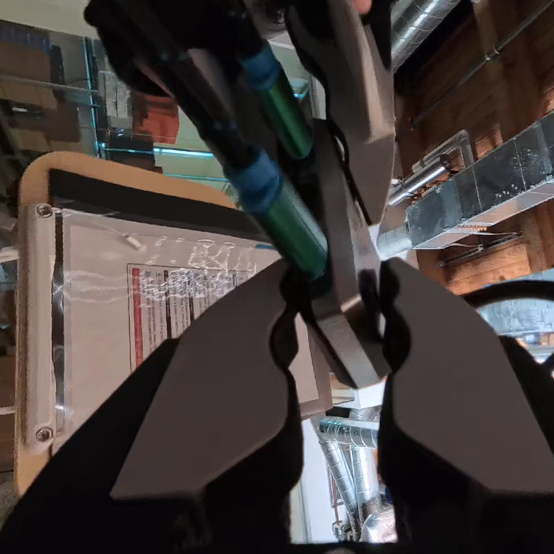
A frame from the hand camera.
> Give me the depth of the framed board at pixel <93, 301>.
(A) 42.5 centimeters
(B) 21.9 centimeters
A
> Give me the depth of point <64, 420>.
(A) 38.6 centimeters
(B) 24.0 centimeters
A
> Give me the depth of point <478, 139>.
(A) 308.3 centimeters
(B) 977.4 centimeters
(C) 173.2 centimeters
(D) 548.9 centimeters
A
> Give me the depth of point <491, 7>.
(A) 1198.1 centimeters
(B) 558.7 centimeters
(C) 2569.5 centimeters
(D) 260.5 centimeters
D
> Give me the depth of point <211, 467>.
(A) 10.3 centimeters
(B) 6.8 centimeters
B
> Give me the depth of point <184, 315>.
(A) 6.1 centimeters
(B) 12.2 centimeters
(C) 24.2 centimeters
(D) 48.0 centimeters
D
